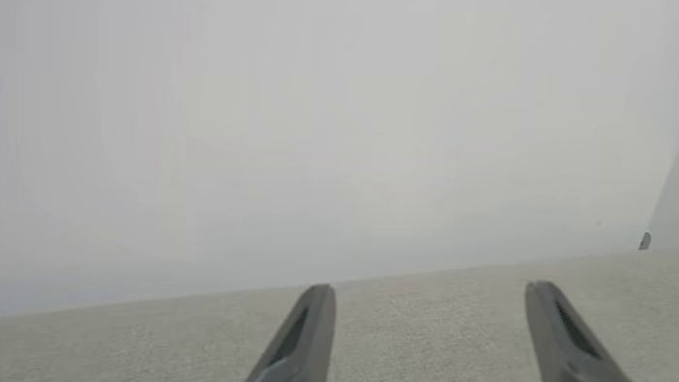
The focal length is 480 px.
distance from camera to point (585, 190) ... 588 mm
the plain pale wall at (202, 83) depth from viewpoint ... 431 mm
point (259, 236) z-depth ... 496 mm
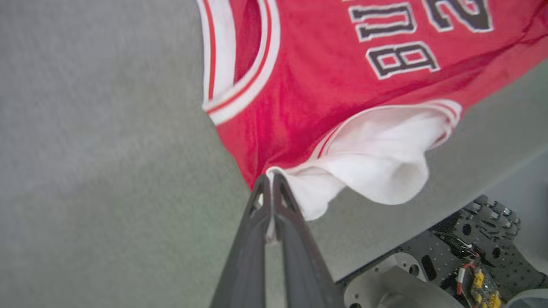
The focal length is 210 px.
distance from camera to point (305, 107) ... 171 mm
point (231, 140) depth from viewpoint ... 168 mm
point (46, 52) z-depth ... 191 mm
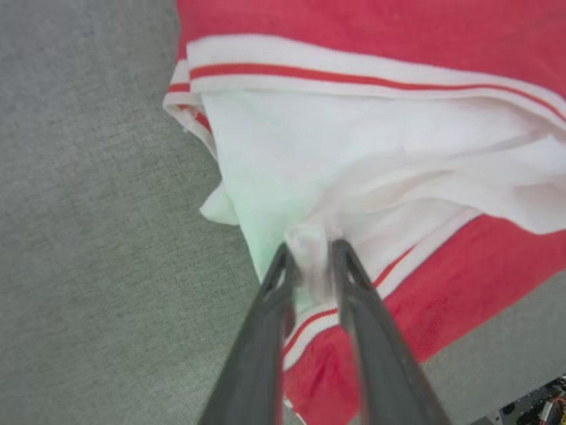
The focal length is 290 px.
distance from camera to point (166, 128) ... 147 mm
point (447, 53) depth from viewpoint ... 123 mm
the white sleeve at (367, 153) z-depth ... 123 mm
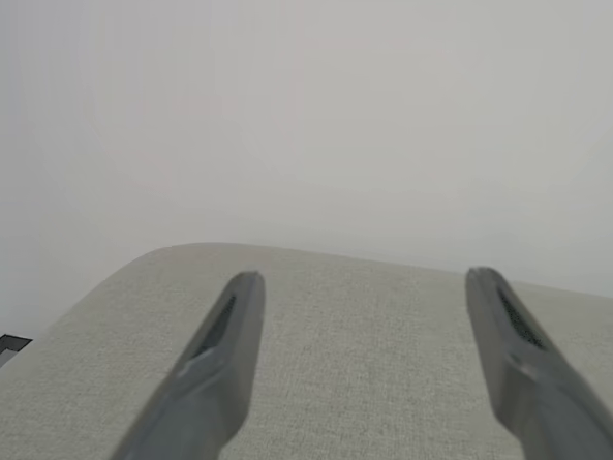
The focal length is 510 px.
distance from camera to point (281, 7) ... 599 mm
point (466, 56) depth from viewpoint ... 581 mm
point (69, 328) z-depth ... 427 mm
